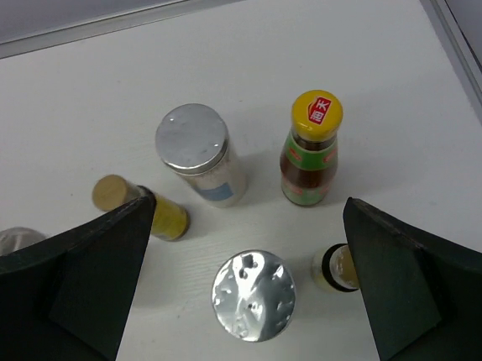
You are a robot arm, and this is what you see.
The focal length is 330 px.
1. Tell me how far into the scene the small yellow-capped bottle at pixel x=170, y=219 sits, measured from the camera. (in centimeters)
I'd estimate 32.6 centimeters.
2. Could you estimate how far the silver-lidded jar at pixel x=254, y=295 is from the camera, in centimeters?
Roughly 21.3 centimeters.
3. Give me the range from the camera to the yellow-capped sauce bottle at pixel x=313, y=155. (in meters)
It's 0.238 meters away.
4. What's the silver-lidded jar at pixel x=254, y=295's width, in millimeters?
About 54 millimeters across.
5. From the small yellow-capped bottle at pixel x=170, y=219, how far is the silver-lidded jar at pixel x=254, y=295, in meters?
Approximately 0.141 meters.
